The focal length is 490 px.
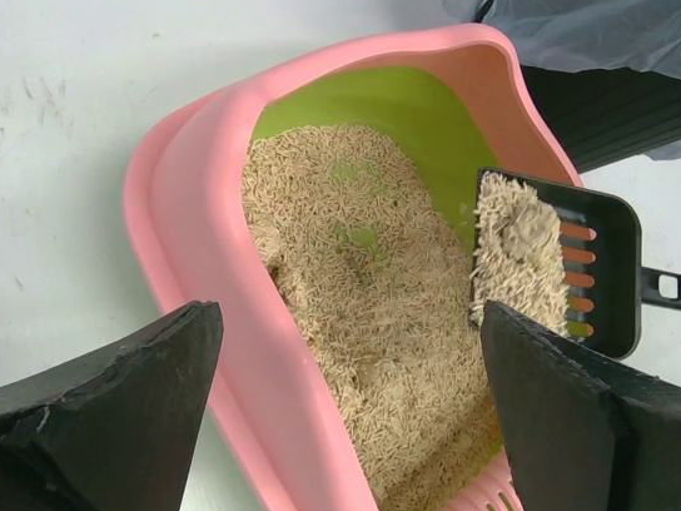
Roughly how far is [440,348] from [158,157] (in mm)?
259

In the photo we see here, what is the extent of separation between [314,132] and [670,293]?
272mm

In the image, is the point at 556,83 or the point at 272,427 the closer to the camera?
the point at 272,427

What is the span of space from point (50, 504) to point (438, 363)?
1.142 ft

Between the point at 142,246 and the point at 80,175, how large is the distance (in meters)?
0.11

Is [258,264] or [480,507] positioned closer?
[258,264]

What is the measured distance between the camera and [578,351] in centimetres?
10.1

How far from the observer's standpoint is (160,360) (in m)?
0.11

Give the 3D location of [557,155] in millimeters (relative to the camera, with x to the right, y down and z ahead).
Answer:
(143, -65, 318)

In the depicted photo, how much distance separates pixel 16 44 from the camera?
1.047 feet

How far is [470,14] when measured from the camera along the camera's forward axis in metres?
0.41

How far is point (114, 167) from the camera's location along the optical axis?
12.97 inches

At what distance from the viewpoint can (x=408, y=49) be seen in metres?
0.28

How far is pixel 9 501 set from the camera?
63mm

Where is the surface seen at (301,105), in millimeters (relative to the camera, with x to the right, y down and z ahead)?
(-28, -106, 349)

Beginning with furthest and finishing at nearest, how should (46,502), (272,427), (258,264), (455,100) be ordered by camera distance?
(455,100) → (272,427) → (258,264) → (46,502)

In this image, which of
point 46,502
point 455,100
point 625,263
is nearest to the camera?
point 46,502

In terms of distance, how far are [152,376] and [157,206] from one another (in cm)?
15.9

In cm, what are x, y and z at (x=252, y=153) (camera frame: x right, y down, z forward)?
(-6.3, -7.3, 35.1)

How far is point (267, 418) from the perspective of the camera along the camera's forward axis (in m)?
0.23

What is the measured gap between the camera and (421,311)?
0.40 m

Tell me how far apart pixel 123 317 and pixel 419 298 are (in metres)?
0.22
